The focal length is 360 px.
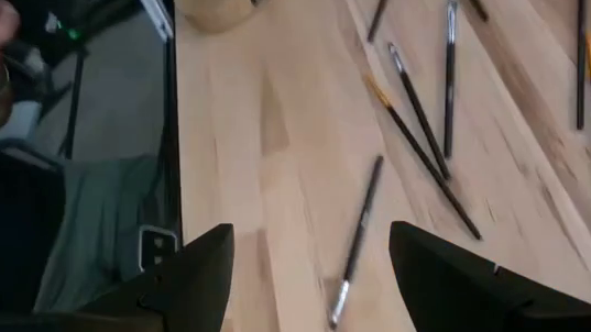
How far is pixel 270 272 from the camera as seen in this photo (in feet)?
1.00

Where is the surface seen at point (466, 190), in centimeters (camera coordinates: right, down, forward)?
(12.3, 1.8, 26.1)

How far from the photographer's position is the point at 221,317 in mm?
90

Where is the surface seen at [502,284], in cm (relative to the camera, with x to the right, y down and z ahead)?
(3.9, 2.2, 6.7)

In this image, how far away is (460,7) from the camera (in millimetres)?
317

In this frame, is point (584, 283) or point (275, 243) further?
point (275, 243)

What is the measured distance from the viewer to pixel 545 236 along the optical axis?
0.23 meters

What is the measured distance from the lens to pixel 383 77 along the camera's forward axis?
12.77 inches

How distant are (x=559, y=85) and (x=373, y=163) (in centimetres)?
14.1

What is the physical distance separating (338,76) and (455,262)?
0.29m

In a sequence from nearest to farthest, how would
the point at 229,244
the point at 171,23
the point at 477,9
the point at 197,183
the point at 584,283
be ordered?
the point at 229,244 < the point at 584,283 < the point at 477,9 < the point at 197,183 < the point at 171,23

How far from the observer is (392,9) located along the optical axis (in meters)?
0.35

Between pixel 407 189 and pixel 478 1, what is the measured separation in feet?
0.58

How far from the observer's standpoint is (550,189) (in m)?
0.24

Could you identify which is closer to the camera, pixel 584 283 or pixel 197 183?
pixel 584 283

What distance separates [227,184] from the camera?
14.11 inches

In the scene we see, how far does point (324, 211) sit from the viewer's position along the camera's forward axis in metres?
0.30

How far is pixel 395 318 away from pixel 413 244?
18.7 centimetres

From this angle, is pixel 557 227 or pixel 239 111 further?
pixel 239 111

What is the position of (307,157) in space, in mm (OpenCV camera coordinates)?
(11, -7, 328)

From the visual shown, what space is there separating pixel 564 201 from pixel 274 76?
0.27m

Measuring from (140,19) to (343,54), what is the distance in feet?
1.22

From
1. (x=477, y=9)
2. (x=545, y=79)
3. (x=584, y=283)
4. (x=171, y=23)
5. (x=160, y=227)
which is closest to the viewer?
(x=584, y=283)
